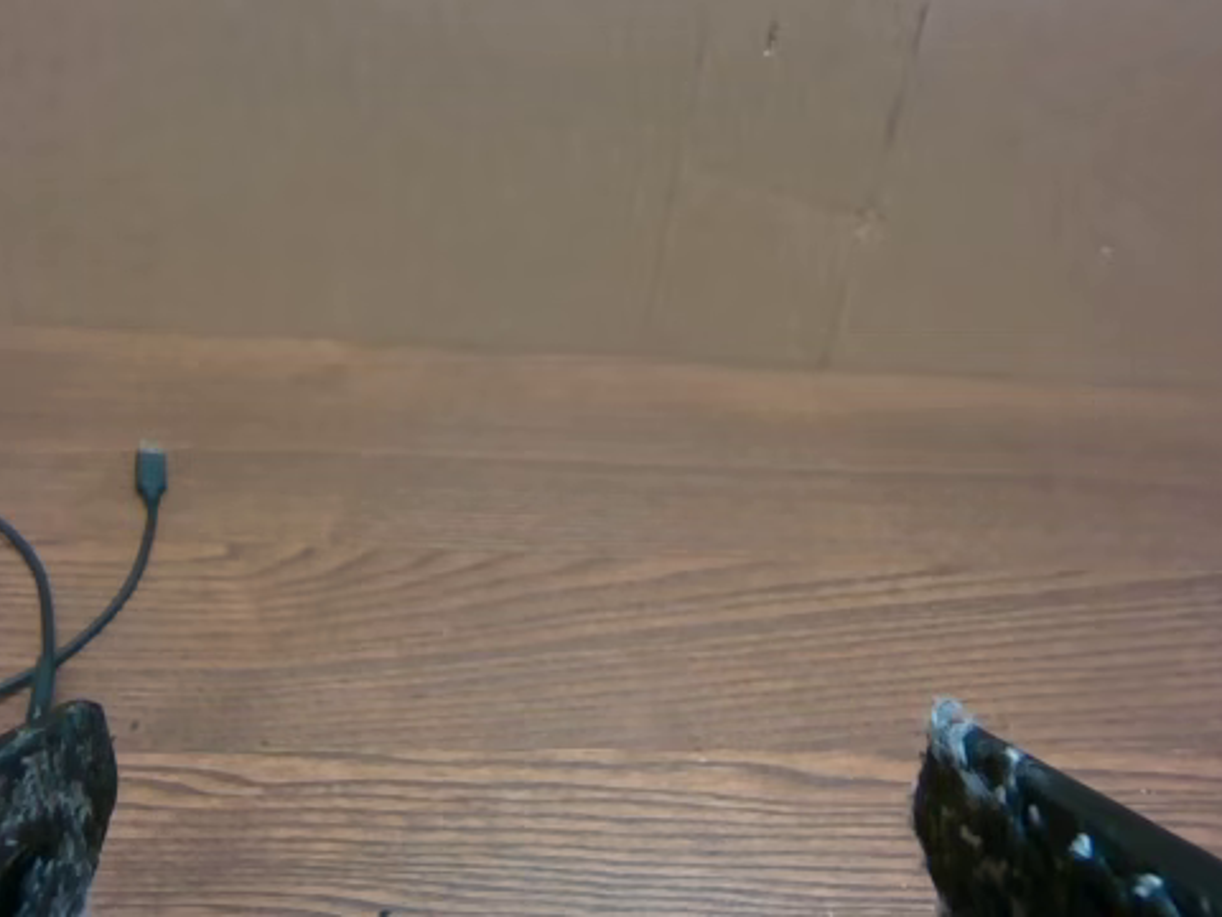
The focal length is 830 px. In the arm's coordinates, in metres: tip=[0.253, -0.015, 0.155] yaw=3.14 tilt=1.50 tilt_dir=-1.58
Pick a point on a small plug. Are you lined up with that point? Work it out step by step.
Small plug: pixel (148, 459)
Where the gripper would land if lowered vertically: below the image
Offset right in the image ≈ -0.177 m
Offset up in the image ≈ 0.296 m
Image right, in the arm's axes = (cos(yaw), sin(yaw)) = (cos(3.14), sin(3.14)) = (-1.000, 0.002)
Image up, in the arm's axes = (-sin(yaw), cos(yaw)) = (-0.002, -1.000)
Move = offset right · image right + offset up · image up = -0.177 · (-1.000, 0.002) + 0.296 · (-0.002, -1.000) = (0.176, -0.296) m
New position = tip + move = (0.253, -0.015) + (0.176, -0.296) = (0.429, -0.311) m
Distance to move = √(0.176² + (-0.296)²) = 0.344 m
Lined up (within 0.02 m)? 0.344 ≥ 0.02, so no
